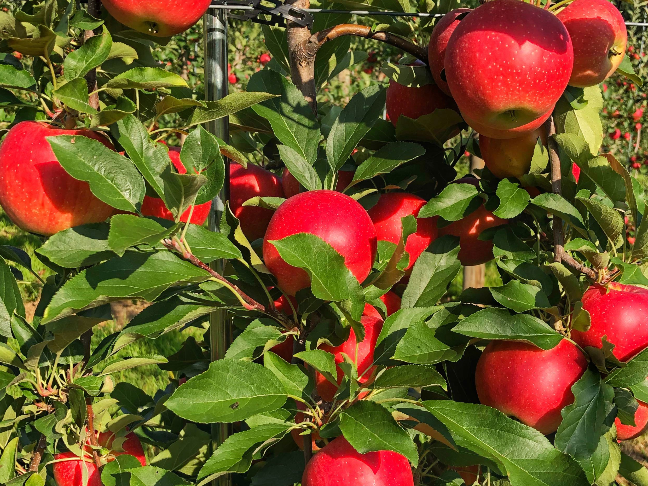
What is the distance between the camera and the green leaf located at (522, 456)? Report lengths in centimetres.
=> It's roughly 64.0 centimetres from the lens.
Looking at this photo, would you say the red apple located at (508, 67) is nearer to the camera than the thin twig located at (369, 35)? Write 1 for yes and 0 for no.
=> 1
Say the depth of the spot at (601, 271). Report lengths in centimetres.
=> Depth: 71.4 centimetres.
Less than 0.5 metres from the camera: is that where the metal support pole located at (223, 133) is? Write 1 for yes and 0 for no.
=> 0
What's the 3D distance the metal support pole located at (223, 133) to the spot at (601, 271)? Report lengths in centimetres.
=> It's about 27.3 centimetres.
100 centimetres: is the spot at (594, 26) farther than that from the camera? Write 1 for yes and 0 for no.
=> 0
